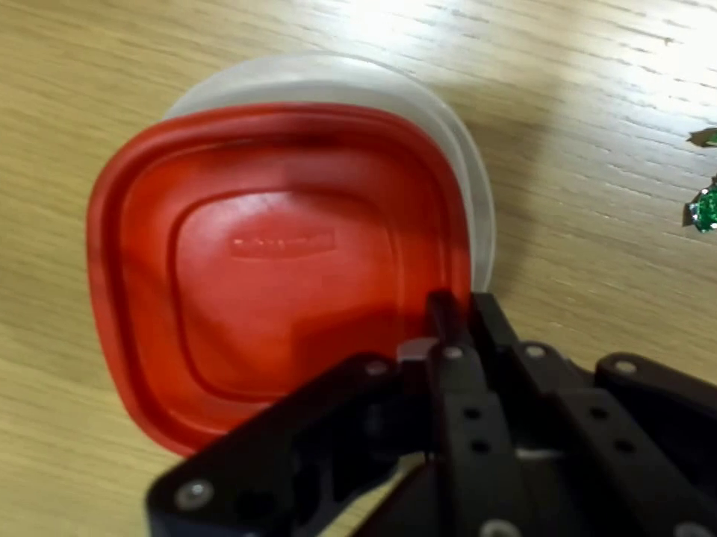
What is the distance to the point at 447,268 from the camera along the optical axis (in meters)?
0.169

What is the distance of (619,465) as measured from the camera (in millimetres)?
84

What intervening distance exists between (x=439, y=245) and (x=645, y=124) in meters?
0.122

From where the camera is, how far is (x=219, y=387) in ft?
0.649

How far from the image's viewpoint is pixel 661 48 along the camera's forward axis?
0.217 metres

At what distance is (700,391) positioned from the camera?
111 millimetres

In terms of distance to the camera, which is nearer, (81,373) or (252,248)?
(252,248)

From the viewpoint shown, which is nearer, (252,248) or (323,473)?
(323,473)

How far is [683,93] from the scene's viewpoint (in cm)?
22.2

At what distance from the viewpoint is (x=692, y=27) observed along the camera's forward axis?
214mm

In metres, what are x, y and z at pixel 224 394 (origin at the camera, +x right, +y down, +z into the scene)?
(-0.048, 0.046, 0.197)

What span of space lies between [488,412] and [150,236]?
12.7 cm

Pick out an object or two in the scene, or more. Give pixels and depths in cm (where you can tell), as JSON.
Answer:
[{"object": "bowl", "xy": [319, 75]}, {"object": "lid", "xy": [281, 290], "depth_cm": 18.5}]

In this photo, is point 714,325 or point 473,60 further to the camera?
point 714,325

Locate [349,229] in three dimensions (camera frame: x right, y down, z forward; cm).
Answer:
(-0.3, -1.3, 17.5)

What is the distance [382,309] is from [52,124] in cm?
18.0

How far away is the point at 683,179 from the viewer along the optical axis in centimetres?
23.4

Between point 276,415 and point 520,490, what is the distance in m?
0.047
